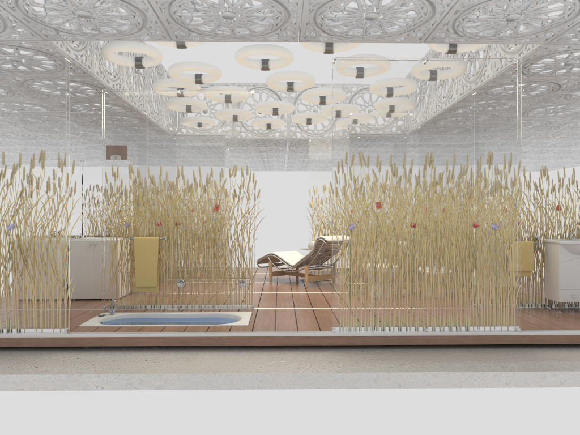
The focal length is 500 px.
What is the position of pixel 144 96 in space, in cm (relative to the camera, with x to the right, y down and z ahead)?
(-172, -143, 596)

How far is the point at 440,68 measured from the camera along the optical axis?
477 cm

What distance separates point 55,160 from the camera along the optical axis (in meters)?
4.70

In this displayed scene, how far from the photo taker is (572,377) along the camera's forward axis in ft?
13.5

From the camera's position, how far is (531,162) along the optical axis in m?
6.05

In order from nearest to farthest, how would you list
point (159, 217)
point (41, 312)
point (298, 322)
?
point (41, 312) < point (298, 322) < point (159, 217)

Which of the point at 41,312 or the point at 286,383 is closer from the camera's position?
the point at 286,383

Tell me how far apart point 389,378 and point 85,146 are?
538cm

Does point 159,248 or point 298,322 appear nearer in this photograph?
point 298,322

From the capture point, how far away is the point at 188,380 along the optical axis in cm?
405

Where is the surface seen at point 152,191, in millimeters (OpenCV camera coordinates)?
(-1636, -306, 5960)

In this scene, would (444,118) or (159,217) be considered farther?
(159,217)

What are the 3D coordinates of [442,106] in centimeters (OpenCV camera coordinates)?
(144, -105, 477)

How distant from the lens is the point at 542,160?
19.8ft

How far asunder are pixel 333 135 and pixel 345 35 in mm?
928

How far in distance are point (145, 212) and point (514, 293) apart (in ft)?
13.5

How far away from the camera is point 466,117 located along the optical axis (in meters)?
4.77

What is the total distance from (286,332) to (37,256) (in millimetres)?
2442

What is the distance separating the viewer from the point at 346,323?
4.75 metres

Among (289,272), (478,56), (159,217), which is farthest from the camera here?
(289,272)

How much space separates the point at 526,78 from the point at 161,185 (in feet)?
15.1

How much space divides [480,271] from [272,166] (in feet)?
41.1

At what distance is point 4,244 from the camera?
469 centimetres
